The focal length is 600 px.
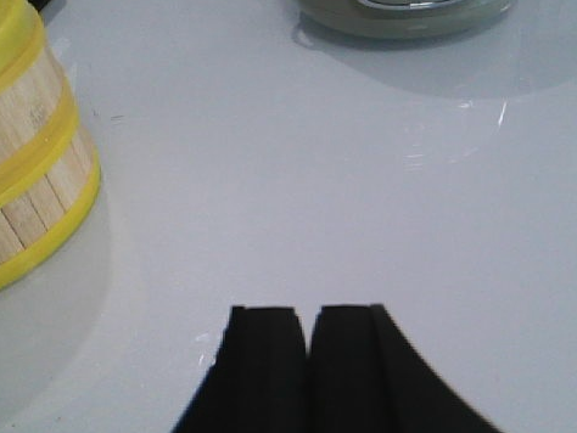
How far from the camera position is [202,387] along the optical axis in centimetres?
8.9

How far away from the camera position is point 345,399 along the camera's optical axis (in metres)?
0.087

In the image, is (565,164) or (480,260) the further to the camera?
(565,164)

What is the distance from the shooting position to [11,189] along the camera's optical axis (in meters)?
0.373

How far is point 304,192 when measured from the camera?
431 millimetres

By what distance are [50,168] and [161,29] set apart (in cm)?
30.7

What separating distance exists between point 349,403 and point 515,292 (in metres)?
0.289

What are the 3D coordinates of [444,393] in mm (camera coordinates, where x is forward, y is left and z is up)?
(83, -21, -24)

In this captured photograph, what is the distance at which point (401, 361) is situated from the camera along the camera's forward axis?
0.299 feet

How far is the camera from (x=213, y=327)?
0.358m

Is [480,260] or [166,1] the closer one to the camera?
[480,260]

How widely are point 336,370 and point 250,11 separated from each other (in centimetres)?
62.4

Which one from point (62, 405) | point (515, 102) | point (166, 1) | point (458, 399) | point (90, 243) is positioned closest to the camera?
point (458, 399)

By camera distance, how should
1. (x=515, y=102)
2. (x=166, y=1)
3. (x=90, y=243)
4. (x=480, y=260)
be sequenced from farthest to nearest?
(x=166, y=1), (x=515, y=102), (x=90, y=243), (x=480, y=260)

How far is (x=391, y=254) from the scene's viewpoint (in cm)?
37.6

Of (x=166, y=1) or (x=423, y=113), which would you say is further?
(x=166, y=1)

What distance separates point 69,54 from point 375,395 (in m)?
0.624

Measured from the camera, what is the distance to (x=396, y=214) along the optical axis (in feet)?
1.318

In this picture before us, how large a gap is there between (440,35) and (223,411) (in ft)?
1.840

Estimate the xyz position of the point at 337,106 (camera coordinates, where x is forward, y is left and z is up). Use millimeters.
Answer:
(509, -42, 94)

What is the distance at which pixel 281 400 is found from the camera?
85 millimetres

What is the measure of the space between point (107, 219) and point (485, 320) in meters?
0.266

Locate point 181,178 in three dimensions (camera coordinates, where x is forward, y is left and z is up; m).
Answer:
(0.461, 0.082, 0.030)
